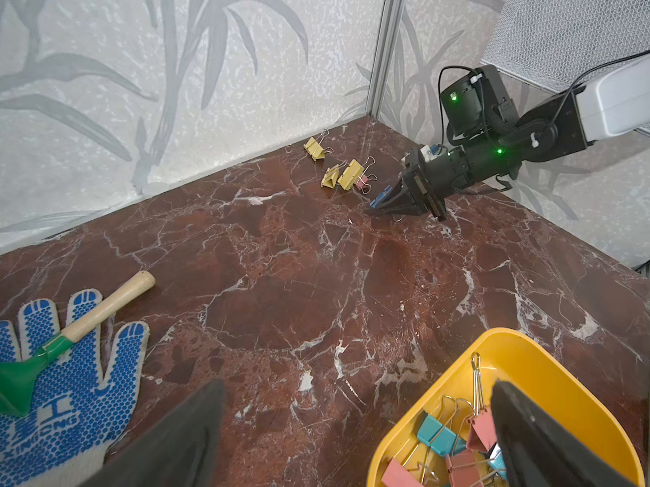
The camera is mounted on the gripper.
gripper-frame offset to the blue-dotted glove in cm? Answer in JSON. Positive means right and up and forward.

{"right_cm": -25.9, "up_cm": -15.9, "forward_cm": 6.8}

